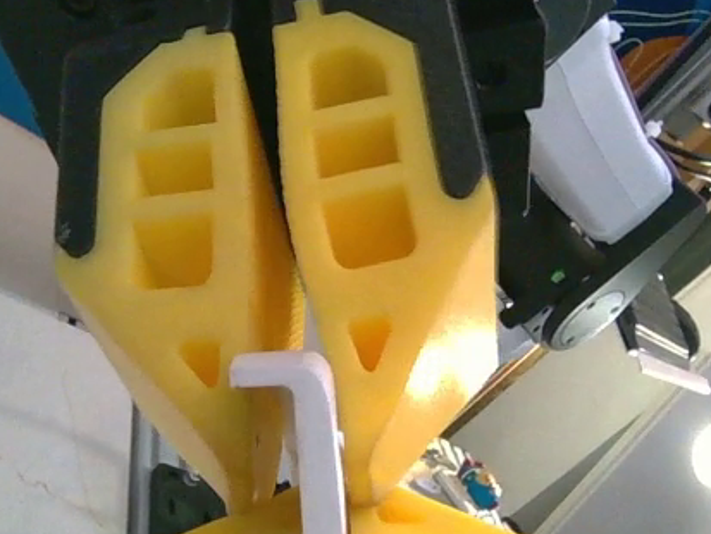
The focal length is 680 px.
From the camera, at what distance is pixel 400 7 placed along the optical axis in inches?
3.79

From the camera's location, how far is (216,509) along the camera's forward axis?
0.58m

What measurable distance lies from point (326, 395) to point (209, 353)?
19 millimetres

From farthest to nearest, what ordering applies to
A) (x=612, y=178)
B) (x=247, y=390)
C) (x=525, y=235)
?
1. (x=525, y=235)
2. (x=612, y=178)
3. (x=247, y=390)

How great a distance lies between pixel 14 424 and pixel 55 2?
50.3cm

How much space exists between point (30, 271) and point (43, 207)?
0.252ft

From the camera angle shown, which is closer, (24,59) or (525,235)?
(24,59)

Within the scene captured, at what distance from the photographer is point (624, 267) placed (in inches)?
15.50

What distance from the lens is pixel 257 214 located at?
0.09 meters

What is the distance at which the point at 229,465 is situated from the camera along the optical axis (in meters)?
0.07

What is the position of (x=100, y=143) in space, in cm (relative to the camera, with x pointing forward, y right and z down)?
(9.0, -3.5, -1.7)

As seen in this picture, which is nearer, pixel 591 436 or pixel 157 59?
pixel 157 59

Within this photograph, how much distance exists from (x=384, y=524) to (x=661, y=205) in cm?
36.3

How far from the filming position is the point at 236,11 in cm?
11.2

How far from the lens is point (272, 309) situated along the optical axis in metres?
0.09

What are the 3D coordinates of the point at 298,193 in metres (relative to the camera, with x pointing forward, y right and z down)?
(0.083, -0.007, -0.009)

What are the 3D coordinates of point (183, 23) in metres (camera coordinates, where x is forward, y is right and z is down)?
(0.102, -0.026, -0.037)

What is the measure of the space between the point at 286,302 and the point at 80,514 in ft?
1.63

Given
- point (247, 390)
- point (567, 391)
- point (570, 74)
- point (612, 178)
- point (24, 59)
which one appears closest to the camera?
point (247, 390)

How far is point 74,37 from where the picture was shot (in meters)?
0.12

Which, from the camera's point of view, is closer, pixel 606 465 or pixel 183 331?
pixel 183 331

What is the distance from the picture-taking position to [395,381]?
75 mm

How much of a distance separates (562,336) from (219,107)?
1.200 feet
